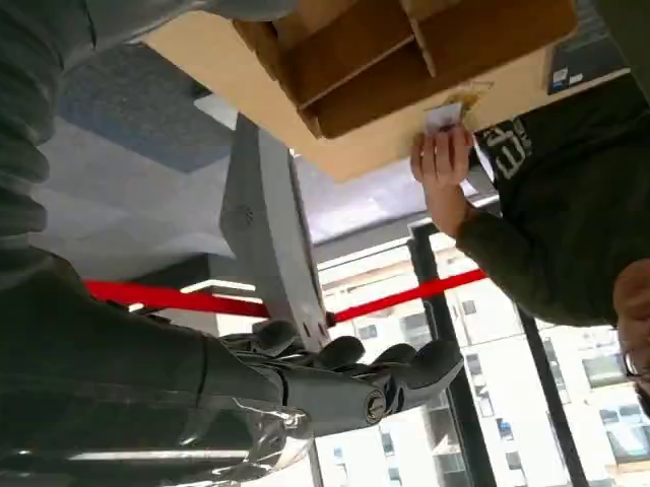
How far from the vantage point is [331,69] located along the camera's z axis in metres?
0.315

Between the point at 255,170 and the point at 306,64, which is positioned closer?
the point at 306,64

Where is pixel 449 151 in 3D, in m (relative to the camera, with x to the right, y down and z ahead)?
(0.192, -0.142, 0.671)

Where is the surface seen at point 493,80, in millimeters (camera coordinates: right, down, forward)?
(218, -211, 559)

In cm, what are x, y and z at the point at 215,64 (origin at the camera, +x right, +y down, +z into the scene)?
(-10.6, -17.5, 43.4)

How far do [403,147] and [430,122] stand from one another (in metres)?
0.075

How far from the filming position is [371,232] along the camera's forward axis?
3.564 metres

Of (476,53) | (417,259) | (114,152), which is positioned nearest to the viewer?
(476,53)

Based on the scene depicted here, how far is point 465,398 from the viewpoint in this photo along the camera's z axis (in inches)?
114.83

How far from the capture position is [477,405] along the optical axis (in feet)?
9.510

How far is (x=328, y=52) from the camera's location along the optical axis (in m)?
0.319

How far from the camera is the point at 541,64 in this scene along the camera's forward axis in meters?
0.543

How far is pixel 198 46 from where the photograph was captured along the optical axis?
1.335 ft

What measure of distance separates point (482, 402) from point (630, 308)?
246.7 cm

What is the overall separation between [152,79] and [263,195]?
53.2 centimetres

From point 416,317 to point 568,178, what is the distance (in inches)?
104.67

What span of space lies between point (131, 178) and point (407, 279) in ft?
7.281

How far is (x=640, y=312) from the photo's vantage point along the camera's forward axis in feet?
2.213

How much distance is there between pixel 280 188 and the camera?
151.3 cm

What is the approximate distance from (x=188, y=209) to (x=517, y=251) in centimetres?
196.8

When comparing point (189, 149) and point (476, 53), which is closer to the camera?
point (476, 53)

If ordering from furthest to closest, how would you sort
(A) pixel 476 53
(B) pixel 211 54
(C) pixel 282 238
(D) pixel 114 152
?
(D) pixel 114 152 > (C) pixel 282 238 > (B) pixel 211 54 > (A) pixel 476 53

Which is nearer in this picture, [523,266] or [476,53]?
[476,53]
